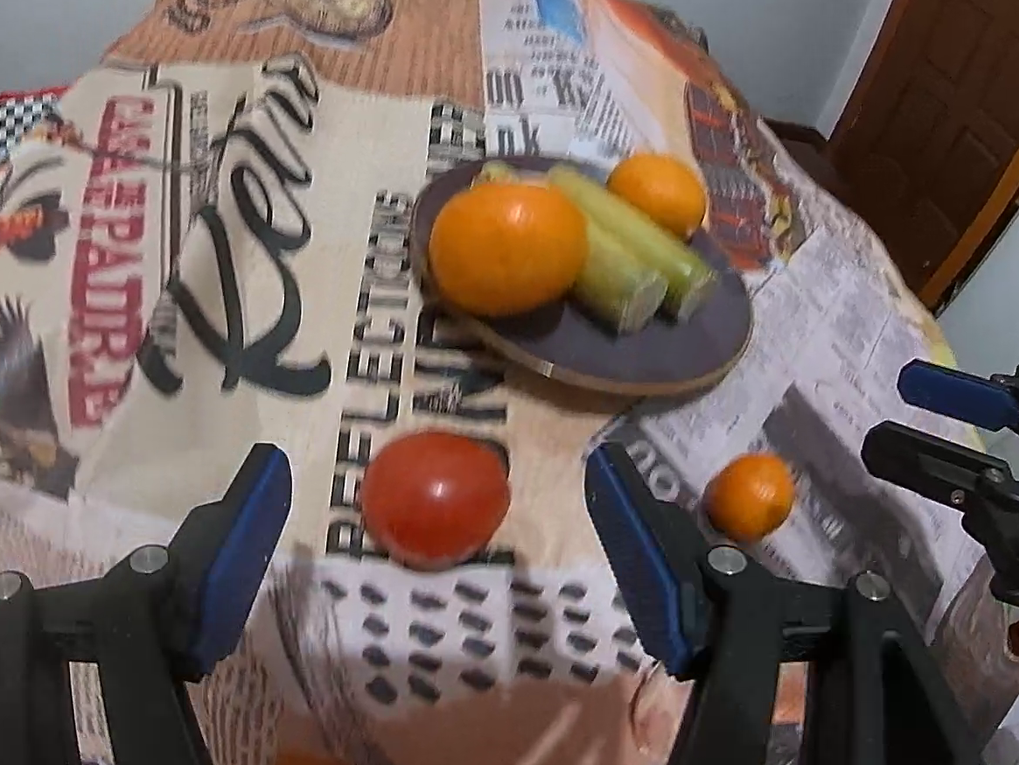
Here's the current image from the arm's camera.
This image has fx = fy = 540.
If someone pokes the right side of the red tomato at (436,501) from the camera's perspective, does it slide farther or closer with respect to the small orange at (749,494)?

Farther.

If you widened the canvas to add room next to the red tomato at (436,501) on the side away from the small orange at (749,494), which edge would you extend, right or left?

Left.

